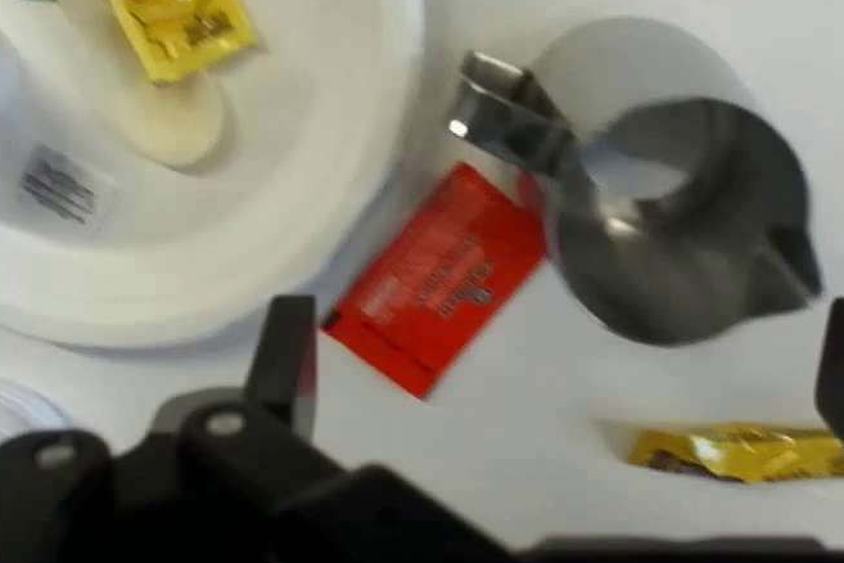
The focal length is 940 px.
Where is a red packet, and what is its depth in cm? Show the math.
Position in the image: (459, 262)
Edge pixels: (393, 242), (487, 322)
Apparent size = √((487 − 393)² + (322 − 242)²) = 123 px
Actual size ≈ 4.6 cm
Distance from the camera = focal length × actual size ÷ apparent size = 940 × 4.6 ÷ 123 = 35.2 cm
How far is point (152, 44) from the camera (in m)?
0.304
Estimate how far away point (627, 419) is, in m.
0.363
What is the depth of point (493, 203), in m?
0.328
